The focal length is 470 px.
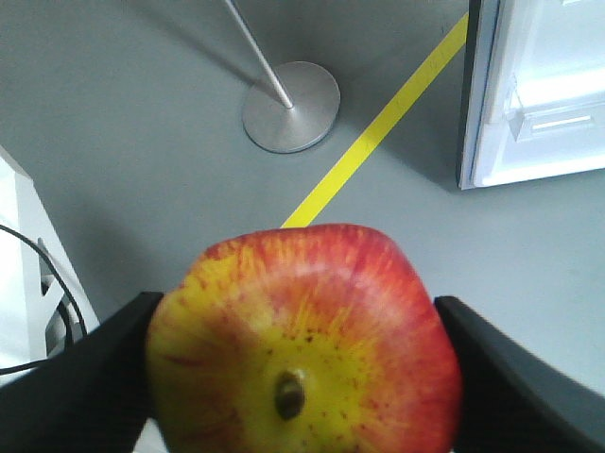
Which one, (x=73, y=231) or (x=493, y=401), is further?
(x=73, y=231)

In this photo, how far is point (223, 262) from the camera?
0.103m

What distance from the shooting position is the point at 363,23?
1377 mm

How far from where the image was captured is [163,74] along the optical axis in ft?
4.940

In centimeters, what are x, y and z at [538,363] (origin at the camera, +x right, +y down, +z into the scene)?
(4.5, 2.9, 8.9)

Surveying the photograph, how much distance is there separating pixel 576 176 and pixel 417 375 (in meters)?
1.120

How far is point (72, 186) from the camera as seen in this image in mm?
1418

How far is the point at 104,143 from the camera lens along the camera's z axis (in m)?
1.454

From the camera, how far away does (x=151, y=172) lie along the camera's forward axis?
1.362 m

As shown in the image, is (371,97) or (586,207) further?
(371,97)

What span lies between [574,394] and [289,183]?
1.158 meters

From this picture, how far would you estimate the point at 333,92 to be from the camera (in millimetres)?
1267

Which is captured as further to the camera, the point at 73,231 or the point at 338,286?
the point at 73,231

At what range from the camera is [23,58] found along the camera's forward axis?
172.8 cm

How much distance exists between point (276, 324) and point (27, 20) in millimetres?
2144

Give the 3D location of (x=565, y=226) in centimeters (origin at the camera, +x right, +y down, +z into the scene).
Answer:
(57.0, 3.3, 101.5)

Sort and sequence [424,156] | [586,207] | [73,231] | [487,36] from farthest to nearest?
1. [73,231]
2. [424,156]
3. [586,207]
4. [487,36]

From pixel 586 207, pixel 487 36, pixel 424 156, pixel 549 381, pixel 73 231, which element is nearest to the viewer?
pixel 549 381

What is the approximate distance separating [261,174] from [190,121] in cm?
31.0

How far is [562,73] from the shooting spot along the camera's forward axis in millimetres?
602

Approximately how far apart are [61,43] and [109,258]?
2.987 ft

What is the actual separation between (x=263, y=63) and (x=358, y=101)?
31.5 centimetres

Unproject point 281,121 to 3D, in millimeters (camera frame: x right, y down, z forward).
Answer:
(-54, -244, 1270)
